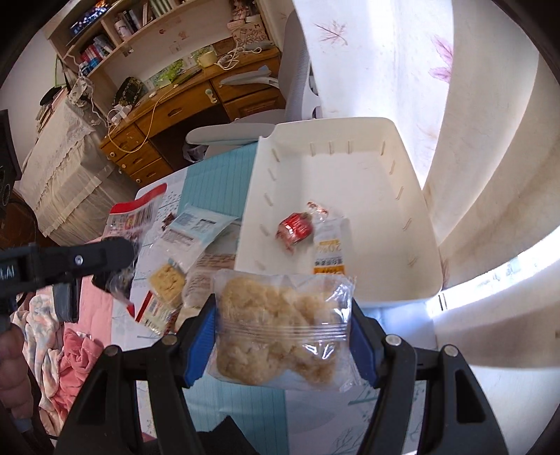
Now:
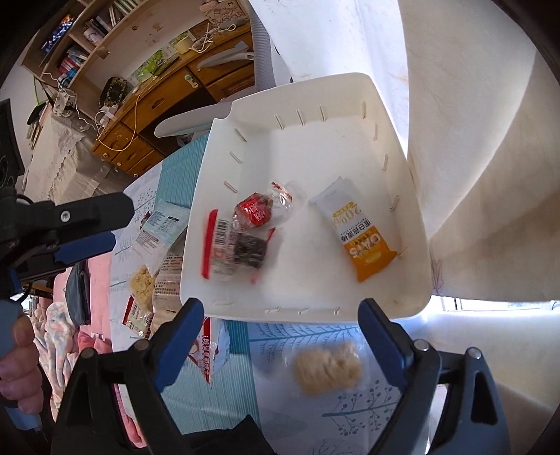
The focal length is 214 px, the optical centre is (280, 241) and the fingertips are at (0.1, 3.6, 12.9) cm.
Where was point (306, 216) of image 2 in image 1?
[339, 231]
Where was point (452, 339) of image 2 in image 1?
[452, 319]
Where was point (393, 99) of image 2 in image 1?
[417, 146]
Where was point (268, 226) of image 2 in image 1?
[308, 238]
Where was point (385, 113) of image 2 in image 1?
[405, 153]
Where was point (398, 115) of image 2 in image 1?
[418, 157]
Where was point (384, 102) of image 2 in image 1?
[406, 145]
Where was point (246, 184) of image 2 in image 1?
[280, 199]
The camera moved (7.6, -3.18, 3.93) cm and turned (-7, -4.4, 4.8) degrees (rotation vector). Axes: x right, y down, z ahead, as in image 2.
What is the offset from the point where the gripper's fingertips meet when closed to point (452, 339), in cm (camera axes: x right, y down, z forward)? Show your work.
Match in image 1: (452, 319)
Lens distortion: too large to triangulate
Depth ≈ 13.5 cm
Right of the camera ≈ 16.0 cm
Down from the camera ≈ 9.2 cm
From the fingertips = (right, down, depth) - fingertips = (16.0, 9.2, 13.5) - (0.1, 3.6, 12.9) = (15.9, 5.6, 0.6) cm
Between the fingers? no
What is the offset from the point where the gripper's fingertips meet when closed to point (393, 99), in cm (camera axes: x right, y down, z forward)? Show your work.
Match in image 1: (417, 146)
Lens distortion: too large to triangulate
Depth ≈ 14.9 cm
Right of the camera ≈ 10.7 cm
Down from the camera ≈ -13.4 cm
From the fingertips = (right, down, depth) - fingertips = (10.7, -13.4, 14.9) - (0.1, 3.6, 12.9) = (10.6, -17.0, 2.0) cm
Between the fingers? no
